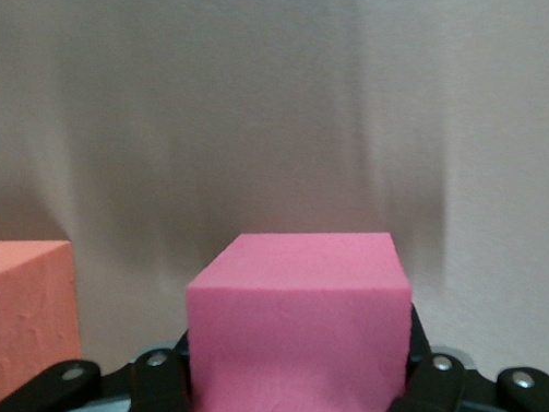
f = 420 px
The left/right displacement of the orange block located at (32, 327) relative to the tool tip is 98 millimetres left.
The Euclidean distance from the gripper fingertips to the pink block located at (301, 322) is 60 millimetres.
